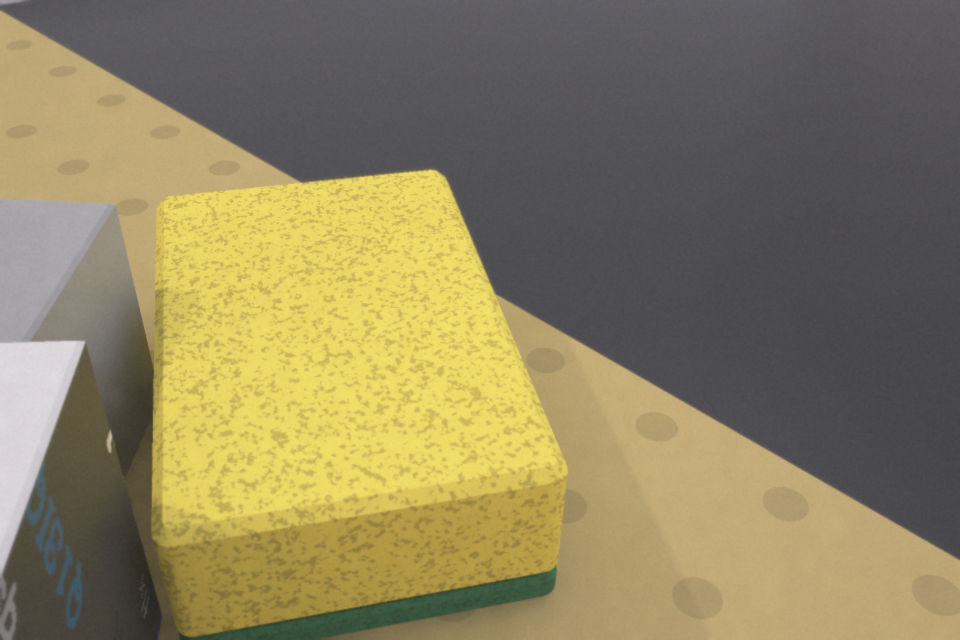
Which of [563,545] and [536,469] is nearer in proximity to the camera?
[536,469]

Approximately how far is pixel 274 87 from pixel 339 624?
2420 mm

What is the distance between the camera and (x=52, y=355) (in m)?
0.138

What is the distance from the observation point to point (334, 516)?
0.523ft

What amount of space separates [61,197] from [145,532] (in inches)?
5.27

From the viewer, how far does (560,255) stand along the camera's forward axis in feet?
6.314

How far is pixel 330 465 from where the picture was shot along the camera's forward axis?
0.544 ft

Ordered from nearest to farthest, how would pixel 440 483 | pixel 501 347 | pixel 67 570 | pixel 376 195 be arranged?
pixel 67 570 < pixel 440 483 < pixel 501 347 < pixel 376 195

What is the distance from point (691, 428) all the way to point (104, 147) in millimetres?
202

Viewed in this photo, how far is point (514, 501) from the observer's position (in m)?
0.167

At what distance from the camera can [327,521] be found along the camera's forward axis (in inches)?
6.27

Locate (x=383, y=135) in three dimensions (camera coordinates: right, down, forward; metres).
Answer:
(-0.217, -0.415, 2.286)

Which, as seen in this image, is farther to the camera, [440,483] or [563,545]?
[563,545]

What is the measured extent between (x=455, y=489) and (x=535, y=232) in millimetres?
1836

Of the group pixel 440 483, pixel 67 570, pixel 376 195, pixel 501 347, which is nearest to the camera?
pixel 67 570

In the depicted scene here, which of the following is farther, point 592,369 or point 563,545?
point 592,369

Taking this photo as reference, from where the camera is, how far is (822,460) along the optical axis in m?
1.513

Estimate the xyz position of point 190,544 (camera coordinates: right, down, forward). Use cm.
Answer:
(-4.4, 3.4, 15.5)

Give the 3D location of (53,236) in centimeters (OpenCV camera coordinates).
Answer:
(-7.7, -1.5, 18.4)

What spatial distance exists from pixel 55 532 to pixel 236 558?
0.037m

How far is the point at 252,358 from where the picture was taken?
186mm

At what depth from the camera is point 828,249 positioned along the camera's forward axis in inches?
77.20

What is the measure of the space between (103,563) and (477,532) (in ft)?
0.192
